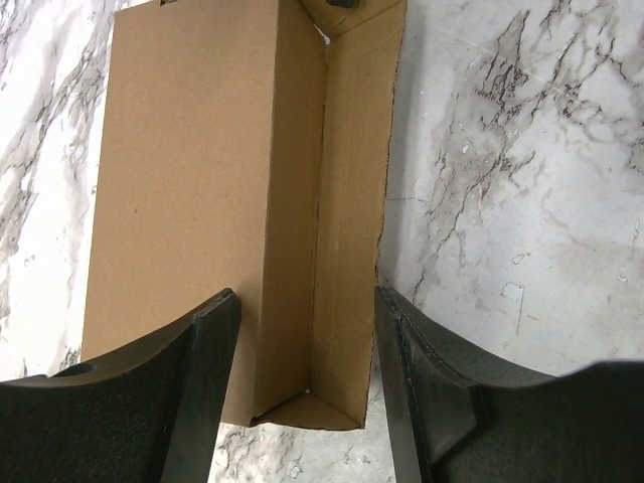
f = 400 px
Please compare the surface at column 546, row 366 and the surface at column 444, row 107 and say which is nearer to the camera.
surface at column 546, row 366

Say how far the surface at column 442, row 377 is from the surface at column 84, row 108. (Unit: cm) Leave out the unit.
30.5

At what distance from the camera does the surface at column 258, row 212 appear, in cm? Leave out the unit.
15.1

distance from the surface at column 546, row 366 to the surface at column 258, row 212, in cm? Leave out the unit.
12.6

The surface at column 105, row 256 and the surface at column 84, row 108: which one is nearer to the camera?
surface at column 105, row 256

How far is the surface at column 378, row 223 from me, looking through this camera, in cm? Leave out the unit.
16.7

